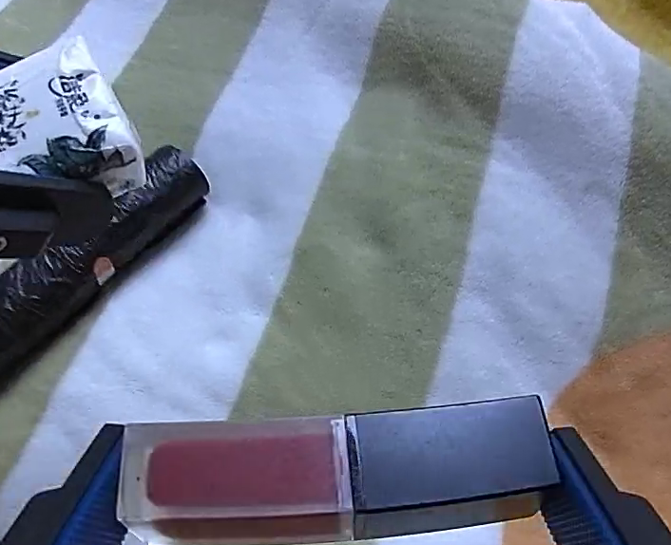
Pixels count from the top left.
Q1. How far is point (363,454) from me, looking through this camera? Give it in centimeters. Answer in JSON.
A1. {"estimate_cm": 10}

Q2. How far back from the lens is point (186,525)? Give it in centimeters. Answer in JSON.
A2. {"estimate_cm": 10}

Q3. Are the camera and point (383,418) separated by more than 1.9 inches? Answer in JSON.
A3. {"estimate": true}

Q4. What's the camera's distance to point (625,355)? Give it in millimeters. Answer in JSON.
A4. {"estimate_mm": 224}

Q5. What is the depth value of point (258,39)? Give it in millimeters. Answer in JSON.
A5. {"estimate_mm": 304}

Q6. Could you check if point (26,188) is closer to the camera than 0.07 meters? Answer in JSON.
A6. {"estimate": false}

